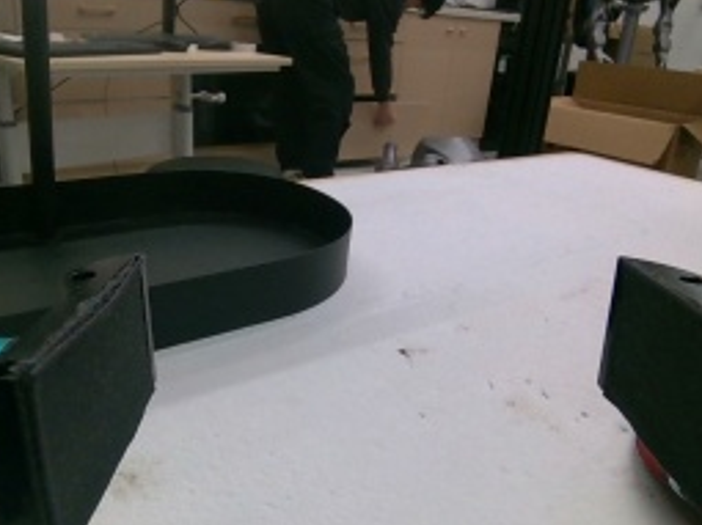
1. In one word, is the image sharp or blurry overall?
Blurry
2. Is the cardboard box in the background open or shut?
The cardboard box is open.
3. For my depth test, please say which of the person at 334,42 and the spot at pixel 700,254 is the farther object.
the person at 334,42
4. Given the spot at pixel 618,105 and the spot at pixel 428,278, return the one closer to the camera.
the spot at pixel 428,278
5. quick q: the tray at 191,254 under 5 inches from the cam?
no
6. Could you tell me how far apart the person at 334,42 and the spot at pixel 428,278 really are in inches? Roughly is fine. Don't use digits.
sixty-six inches
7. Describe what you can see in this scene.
A white surface with some dark marks fills the foreground, with a black, round-ended tray on the left and two black gripper fingers at the edges. Behind it, someone in dark clothes stands near wooden cabinets, and there is a cardboard box on the right.
